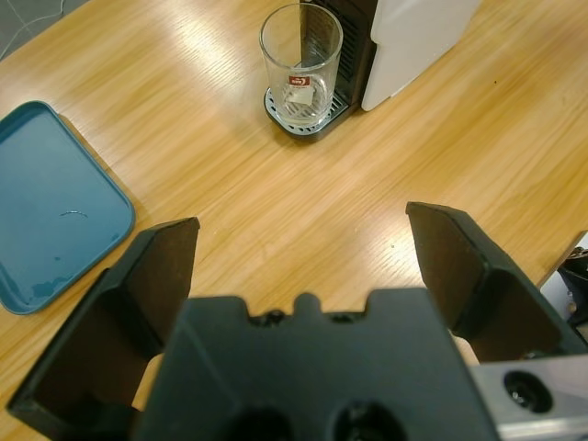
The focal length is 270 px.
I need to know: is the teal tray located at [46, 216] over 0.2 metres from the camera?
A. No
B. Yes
B

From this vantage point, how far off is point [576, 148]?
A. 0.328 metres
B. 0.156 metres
A

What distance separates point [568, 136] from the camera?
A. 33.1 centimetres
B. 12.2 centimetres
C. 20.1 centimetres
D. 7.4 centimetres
A

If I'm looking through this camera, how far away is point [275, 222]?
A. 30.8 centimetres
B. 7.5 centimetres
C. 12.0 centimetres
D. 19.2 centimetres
A

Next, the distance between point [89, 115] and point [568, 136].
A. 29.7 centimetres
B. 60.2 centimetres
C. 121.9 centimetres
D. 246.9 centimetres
B

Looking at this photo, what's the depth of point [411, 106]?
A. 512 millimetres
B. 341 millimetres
B

